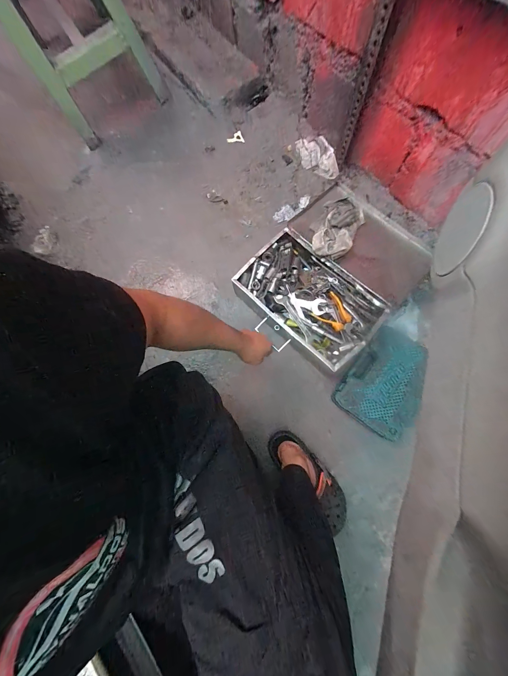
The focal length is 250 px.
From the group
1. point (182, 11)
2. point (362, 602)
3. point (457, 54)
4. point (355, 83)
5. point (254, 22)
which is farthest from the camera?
point (182, 11)

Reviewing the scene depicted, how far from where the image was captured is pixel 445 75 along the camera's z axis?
55.2 centimetres

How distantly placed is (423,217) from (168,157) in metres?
0.999

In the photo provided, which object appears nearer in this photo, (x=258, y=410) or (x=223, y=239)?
(x=258, y=410)

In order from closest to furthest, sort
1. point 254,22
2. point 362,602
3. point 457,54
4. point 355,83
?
point 457,54, point 362,602, point 355,83, point 254,22

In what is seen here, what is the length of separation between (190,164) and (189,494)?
3.873ft

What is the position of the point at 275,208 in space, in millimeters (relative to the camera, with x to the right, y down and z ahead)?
(76, -471, 906)

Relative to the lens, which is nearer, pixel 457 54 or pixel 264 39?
pixel 457 54

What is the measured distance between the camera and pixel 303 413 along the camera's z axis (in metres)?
0.743

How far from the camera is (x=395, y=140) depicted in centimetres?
72.6

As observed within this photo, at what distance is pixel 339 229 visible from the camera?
2.362ft

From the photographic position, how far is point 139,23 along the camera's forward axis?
1.088m

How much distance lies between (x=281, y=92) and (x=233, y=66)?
0.275 metres

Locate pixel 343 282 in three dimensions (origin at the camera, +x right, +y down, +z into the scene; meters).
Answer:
(0.262, -0.163, 0.727)

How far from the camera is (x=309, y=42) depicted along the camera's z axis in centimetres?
73.4

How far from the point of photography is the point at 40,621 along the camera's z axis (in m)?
0.132

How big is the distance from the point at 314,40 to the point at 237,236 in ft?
1.898

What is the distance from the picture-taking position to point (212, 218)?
93.5 centimetres

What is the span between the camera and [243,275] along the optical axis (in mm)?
743

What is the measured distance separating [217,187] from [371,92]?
0.532 m

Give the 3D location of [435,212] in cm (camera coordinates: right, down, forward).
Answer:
(55.1, -38.3, 75.7)

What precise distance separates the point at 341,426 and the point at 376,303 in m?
0.355

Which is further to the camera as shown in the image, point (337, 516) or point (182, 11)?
point (182, 11)
